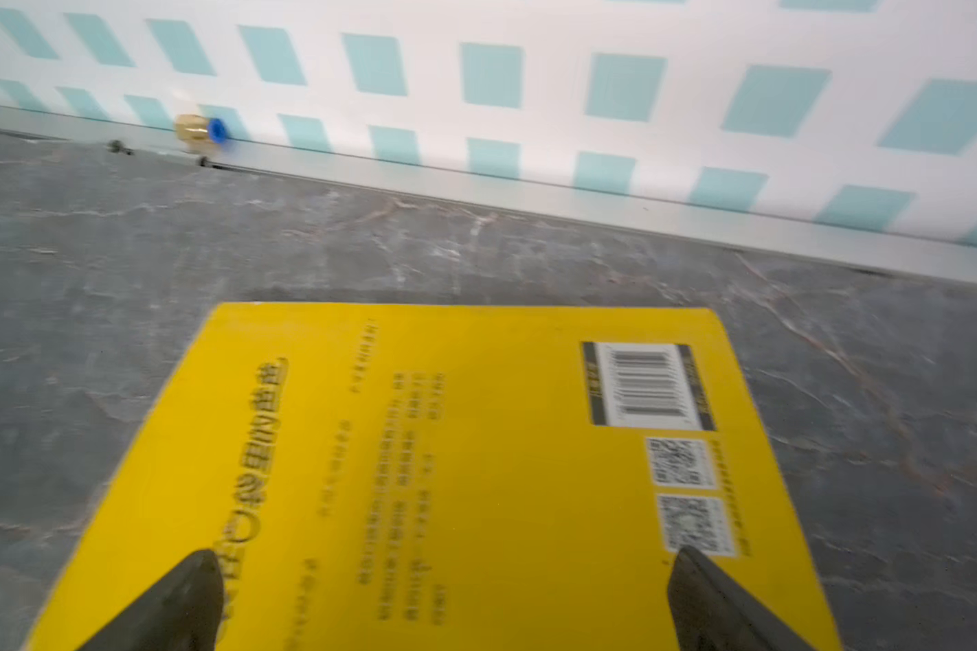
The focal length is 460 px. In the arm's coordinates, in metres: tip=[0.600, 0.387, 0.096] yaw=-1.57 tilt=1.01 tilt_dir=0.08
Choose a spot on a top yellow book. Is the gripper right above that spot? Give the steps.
Top yellow book: pixel (478, 466)
Going straight down, the gripper lands at: (466, 593)
Offset right in the image: about 0.004 m
Offset up in the image: about 0.034 m
Image right, in the arm's axes = (cos(yaw), sin(yaw)) = (cos(-1.57), sin(-1.57)) = (0.001, -1.000)
Image up, in the arm's axes = (-sin(yaw), cos(yaw)) = (1.000, 0.001)
Move = offset right * image right + offset up * image up = 0.004 * (0.001, -1.000) + 0.034 * (1.000, 0.001) = (0.034, -0.004) m
New position = tip + move = (0.600, 0.387) + (0.034, -0.004) = (0.634, 0.383) m
Length of the move = sqrt(0.034^2 + (-0.004)^2) = 0.034 m
Lined up (within 0.02 m)? 0.034 >= 0.02, so no
